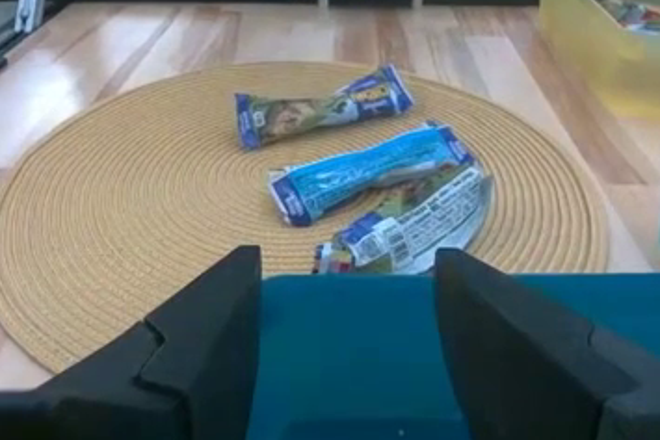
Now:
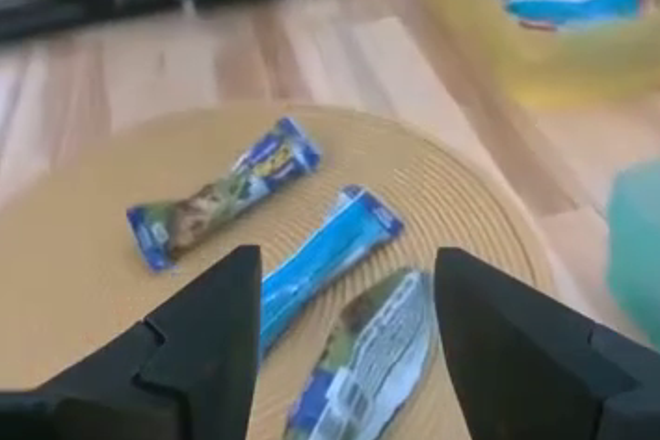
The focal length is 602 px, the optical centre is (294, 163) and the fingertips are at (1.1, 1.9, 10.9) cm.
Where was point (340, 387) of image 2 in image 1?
[386, 227]
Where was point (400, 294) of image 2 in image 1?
[458, 182]
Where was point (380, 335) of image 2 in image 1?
[432, 212]
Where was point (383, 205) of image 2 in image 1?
[460, 141]
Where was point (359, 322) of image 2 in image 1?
[415, 198]
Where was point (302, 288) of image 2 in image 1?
[370, 172]
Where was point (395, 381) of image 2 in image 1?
[436, 249]
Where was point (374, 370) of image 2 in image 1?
[420, 238]
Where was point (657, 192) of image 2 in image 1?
out of view
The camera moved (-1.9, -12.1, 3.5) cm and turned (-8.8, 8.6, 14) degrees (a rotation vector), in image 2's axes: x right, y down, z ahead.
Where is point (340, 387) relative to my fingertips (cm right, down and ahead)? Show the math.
Match in image 1: (386, 227)
Lens distortion: small
Without the rotation = (386, 227) rotated by (8.8, -8.6, -14) degrees = (297, 122)
Shift in y = 122 - 387 = -265 px
Pixels from centre = 122 - 163 = -41 px
Depth = (focal length * move down - pixels from centre * move ahead) / shift = (602 * (-12.1) - (-41) * 3.5) / (-265) = (-7284.2 - (-143.5)) / (-265) = -7140.7 / (-265) = 26.9 cm
Right of the camera = (x - centre x) * depth / focal length = (340 - 294) * 26.9 / 602 = 2.1 cm
Down from the camera = (y - centre y) * depth / focal length = (387 - 163) * 26.9 / 602 = 10.0 cm
From the fingertips = (right, down, depth) - fingertips = (2.1, 10.0, 26.9) - (1.1, 1.9, 10.9) = (1.0, 8.1, 16.0) cm
Between the fingers? no
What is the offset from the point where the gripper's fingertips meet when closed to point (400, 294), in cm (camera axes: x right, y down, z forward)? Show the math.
Match in image 1: (458, 182)
Lens distortion: small
Without the rotation = (458, 182) rotated by (8.8, -8.6, -14) degrees = (355, 62)
Shift in y = 62 - 294 = -232 px
Pixels from centre = 62 - 163 = -101 px
Depth = (focal length * move down - pixels from centre * move ahead) / shift = (602 * (-12.1) - (-101) * 3.5) / (-232) = (-7284.2 - (-353.5)) / (-232) = -6930.7 / (-232) = 29.9 cm
Right of the camera = (x - centre x) * depth / focal length = (400 - 294) * 29.9 / 602 = 5.3 cm
Down from the camera = (y - centre y) * depth / focal length = (294 - 163) * 29.9 / 602 = 6.5 cm
From the fingertips = (right, down, depth) - fingertips = (5.3, 6.5, 29.9) - (1.1, 1.9, 10.9) = (4.2, 4.6, 19.0) cm
Between the fingers? no
